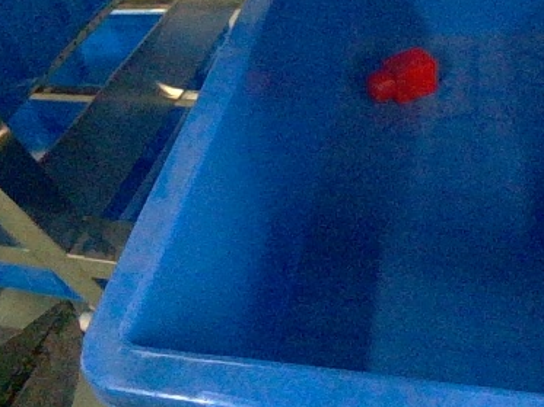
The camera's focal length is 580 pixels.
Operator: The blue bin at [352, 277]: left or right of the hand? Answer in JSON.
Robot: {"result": "right"}
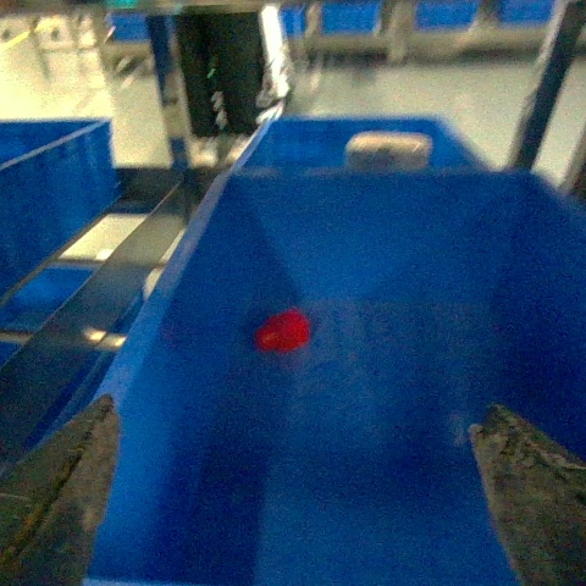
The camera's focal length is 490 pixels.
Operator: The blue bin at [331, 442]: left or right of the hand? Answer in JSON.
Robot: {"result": "right"}
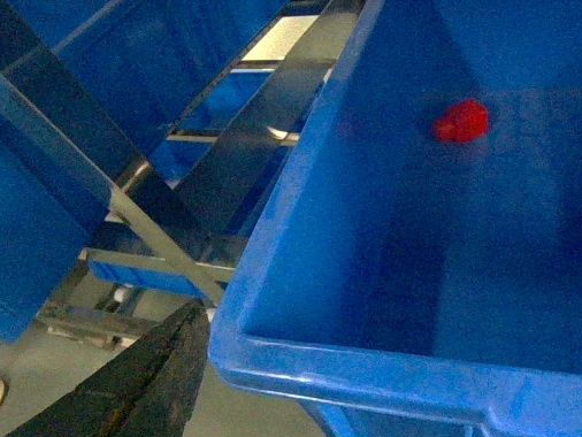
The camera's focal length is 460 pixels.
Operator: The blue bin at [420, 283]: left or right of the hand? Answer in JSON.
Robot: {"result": "right"}
